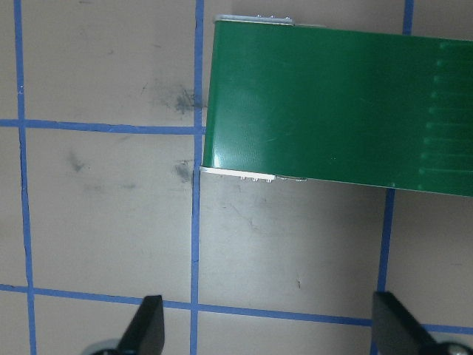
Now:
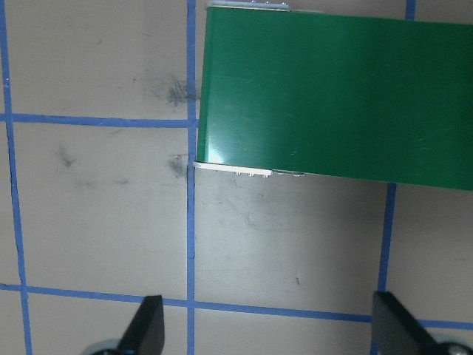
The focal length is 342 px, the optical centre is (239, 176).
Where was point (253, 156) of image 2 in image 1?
[257, 161]
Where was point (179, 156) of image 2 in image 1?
[185, 162]
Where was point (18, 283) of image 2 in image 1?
[25, 285]
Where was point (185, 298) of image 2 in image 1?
[188, 301]
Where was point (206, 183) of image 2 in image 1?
[211, 187]
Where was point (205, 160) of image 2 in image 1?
[211, 165]
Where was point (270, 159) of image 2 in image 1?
[273, 164]
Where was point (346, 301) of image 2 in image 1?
[346, 304]
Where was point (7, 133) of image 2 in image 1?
[19, 138]
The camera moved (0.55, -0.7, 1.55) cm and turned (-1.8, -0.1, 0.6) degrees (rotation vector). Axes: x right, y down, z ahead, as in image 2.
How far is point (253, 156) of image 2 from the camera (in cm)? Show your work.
In image 1: (257, 161)
Lens distortion: small
Corrected for the turn = (257, 161) rotated by (1.8, 0.1, -0.6) degrees = (257, 150)
Disparity in y = 150 - 156 = -6 px, too small to triangulate
Estimated depth ~ 34.1 cm
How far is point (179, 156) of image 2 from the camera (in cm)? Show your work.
In image 1: (185, 162)
Lens distortion: small
Corrected for the turn = (185, 162) rotated by (1.8, 0.1, -0.6) degrees = (185, 152)
Disparity in x = 185 - 179 = 6 px, too small to triangulate
Estimated depth ~ 42.5 cm
